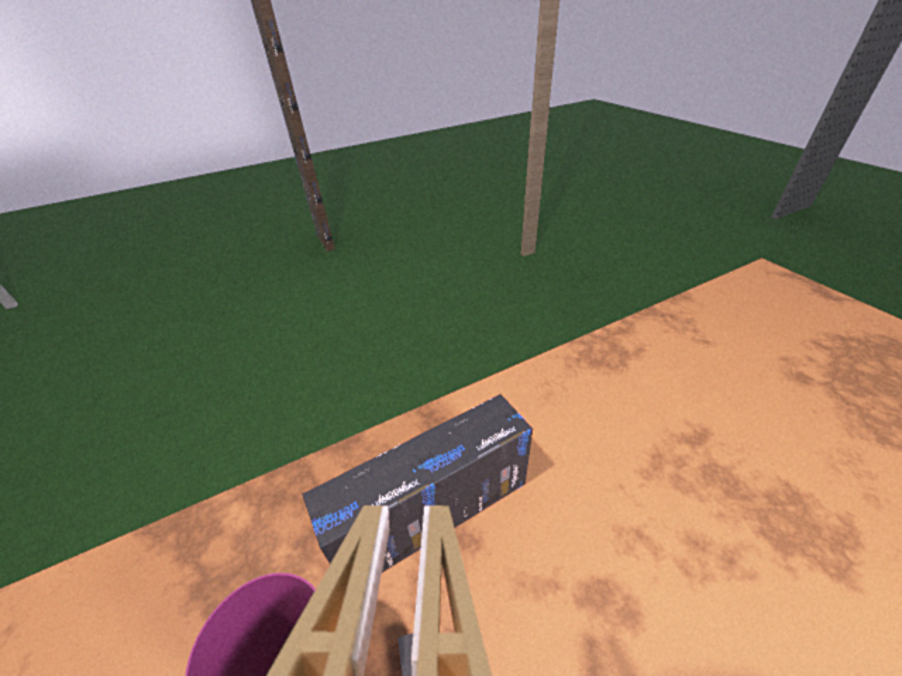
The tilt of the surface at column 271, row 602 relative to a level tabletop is 87°.
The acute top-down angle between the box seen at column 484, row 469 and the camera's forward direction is 62°.
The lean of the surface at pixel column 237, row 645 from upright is 3°.
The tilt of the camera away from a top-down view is 49°.
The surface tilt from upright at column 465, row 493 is 0°.
